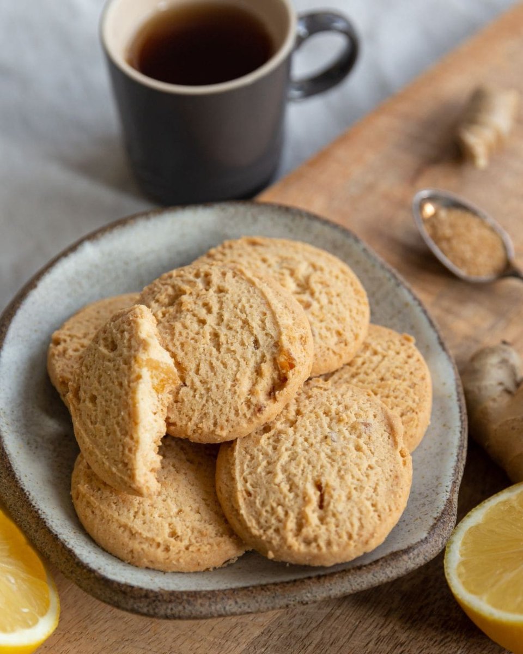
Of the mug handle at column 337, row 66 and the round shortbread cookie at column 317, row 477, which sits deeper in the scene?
mug handle
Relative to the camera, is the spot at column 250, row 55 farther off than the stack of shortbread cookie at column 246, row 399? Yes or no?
yes
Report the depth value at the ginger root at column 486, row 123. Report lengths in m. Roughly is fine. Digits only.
0.50
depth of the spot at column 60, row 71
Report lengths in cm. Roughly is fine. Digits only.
57
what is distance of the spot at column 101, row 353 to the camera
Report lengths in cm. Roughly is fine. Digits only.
37
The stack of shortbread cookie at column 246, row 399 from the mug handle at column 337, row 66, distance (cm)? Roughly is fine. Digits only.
20
